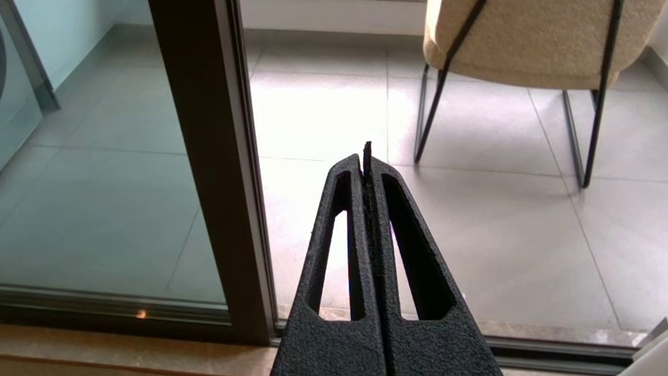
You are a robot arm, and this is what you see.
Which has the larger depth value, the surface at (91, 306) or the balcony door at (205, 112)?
The surface at (91, 306), I'd say.
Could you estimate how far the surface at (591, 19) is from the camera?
I'd estimate 126.7 cm.
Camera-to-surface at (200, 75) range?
It's about 66.0 cm away.
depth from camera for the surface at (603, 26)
The surface at (603, 26) sits about 127.7 cm away.
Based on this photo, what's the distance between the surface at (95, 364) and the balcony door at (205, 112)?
approx 76.8 cm
